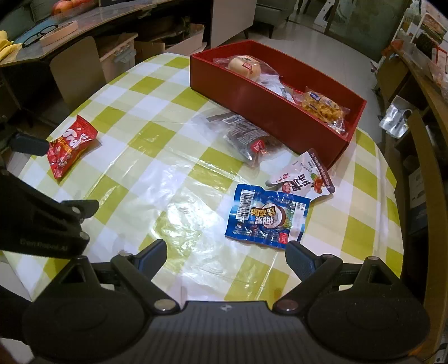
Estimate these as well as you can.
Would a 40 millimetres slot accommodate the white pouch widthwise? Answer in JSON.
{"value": false}
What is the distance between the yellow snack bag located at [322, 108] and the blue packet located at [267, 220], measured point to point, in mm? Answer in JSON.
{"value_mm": 224}
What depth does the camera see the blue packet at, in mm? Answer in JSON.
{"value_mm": 227}
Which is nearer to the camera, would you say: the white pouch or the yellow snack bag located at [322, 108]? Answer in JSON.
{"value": "white pouch"}
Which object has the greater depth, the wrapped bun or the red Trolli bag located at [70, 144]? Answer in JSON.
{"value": "wrapped bun"}
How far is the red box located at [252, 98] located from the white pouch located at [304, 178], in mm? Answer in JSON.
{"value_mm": 137}
